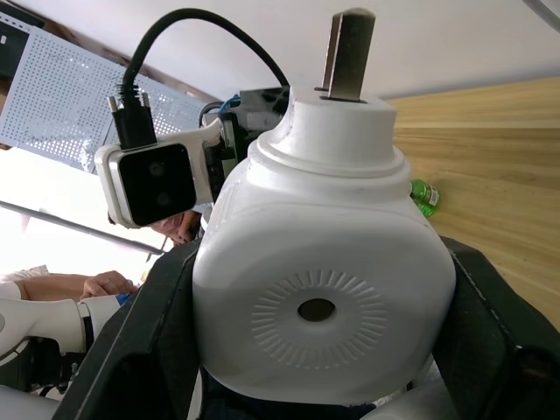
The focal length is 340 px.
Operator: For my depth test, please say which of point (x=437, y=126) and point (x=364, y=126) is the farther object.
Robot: Point (x=437, y=126)
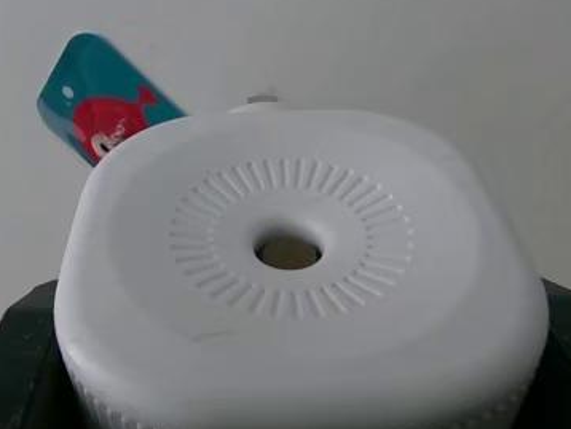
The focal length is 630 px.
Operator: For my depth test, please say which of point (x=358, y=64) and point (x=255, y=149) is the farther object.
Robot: Point (x=358, y=64)
